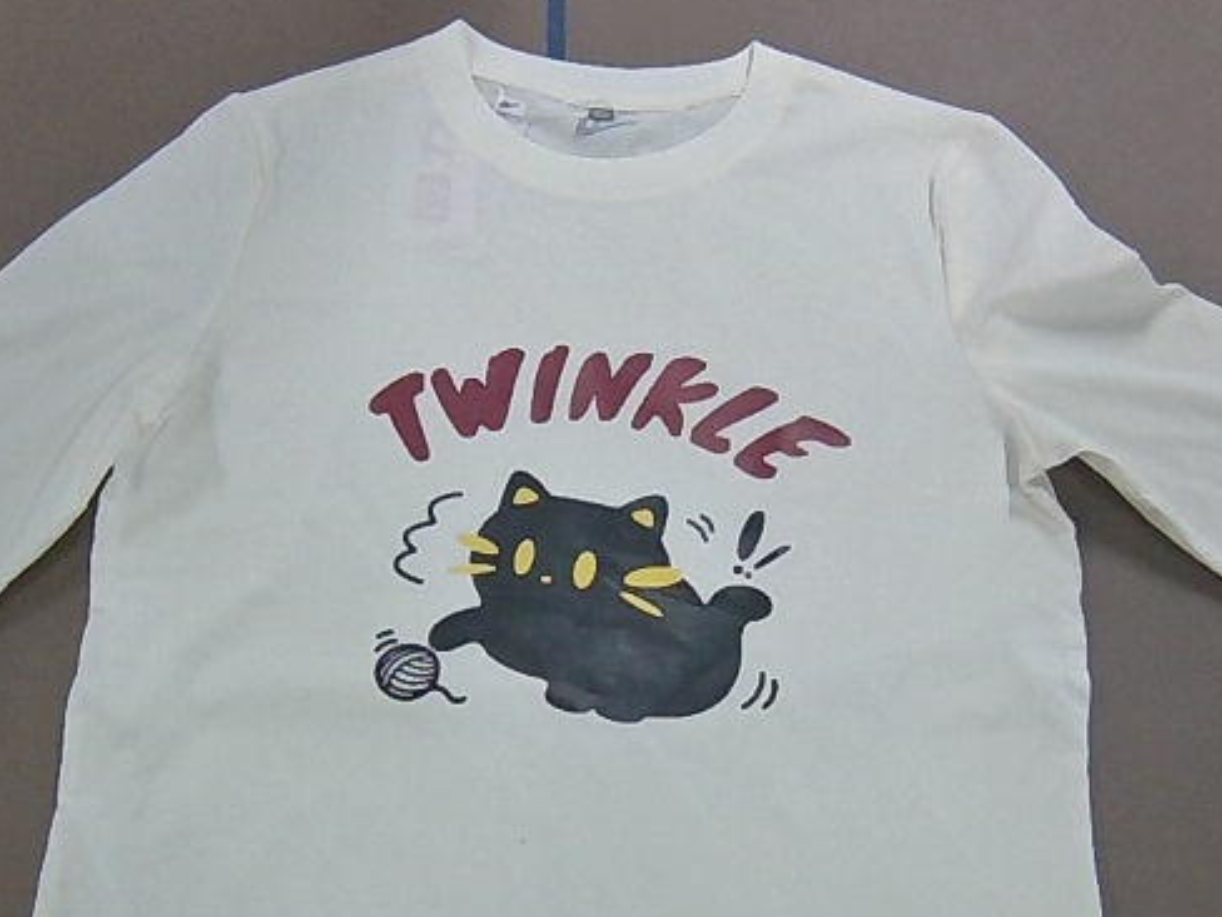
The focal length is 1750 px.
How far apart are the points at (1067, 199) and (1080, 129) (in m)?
0.06
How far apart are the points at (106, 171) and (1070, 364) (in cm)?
52.5
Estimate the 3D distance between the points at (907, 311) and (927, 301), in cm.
1.3
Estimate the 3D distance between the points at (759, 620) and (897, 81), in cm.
33.4
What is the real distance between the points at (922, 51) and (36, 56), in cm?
49.6
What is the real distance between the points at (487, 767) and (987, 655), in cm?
24.9
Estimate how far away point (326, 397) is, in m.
0.90
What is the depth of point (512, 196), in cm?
94.1
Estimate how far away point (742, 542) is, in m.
0.88
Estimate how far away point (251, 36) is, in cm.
98.3
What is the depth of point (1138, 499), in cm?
87.7
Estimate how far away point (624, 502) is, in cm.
88.1
